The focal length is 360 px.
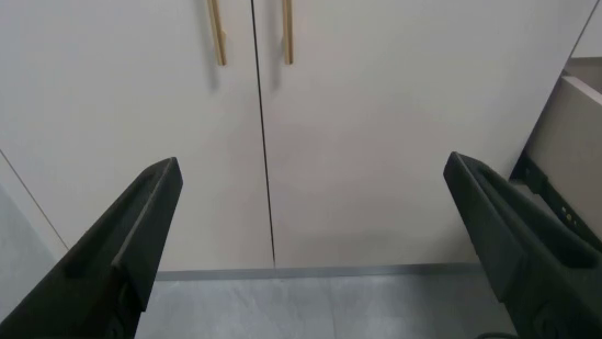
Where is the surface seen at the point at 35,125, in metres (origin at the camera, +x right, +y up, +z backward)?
(-0.380, 0.063, -0.495)

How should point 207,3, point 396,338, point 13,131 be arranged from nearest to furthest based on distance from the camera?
point 207,3 < point 13,131 < point 396,338

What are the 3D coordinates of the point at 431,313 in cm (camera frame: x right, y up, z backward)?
(29.9, -33.0, -81.5)

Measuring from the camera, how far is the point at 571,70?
0.524 m

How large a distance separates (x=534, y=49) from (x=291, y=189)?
398mm

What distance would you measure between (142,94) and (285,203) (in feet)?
0.967

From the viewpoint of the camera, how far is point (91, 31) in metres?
0.419

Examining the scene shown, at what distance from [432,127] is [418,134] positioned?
22mm

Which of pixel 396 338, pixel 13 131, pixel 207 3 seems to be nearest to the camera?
pixel 207 3

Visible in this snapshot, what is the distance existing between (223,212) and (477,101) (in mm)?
448

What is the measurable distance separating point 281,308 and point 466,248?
1.422 ft

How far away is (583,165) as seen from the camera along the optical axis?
49.7 cm

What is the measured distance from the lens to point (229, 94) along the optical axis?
1.601ft

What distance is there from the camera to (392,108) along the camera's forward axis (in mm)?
519

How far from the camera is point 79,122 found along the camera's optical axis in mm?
498

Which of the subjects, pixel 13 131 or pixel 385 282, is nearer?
pixel 13 131

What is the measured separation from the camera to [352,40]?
449mm

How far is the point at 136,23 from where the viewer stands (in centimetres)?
41.8

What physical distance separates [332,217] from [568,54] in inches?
16.71

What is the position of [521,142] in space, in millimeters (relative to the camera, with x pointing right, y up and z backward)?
(349, 43, -576)

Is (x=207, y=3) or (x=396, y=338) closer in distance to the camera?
(x=207, y=3)

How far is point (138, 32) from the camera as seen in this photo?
1.393 feet
